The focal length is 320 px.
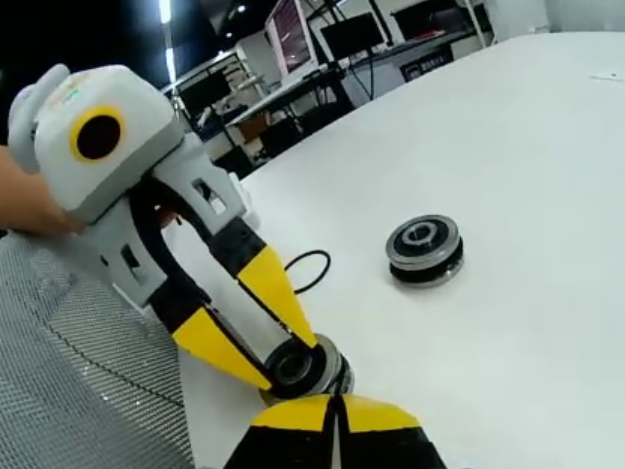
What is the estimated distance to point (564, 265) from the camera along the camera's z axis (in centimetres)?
11.7

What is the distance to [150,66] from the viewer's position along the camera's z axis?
12.338 feet

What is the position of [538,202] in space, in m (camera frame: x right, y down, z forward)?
(0.138, -0.021, 0.159)

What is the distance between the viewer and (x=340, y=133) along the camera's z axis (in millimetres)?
530

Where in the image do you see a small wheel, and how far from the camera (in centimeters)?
[305,367], 12.8 centimeters

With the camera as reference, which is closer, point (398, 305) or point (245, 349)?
point (245, 349)

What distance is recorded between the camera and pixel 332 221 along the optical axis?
27.1 cm

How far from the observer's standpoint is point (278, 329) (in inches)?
7.46

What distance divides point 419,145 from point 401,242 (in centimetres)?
19.4

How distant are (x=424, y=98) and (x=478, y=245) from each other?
41.3 centimetres

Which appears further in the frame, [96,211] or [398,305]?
[398,305]

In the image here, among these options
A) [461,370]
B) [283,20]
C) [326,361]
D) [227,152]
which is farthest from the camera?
[227,152]

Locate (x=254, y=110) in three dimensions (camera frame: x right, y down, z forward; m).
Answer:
(-0.134, -0.285, 0.685)

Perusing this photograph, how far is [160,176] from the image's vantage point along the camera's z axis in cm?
14.3

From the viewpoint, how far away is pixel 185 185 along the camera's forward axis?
5.81 inches

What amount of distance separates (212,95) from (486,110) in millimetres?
3395

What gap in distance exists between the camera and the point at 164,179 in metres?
0.144

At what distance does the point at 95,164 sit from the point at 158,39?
4.547 metres
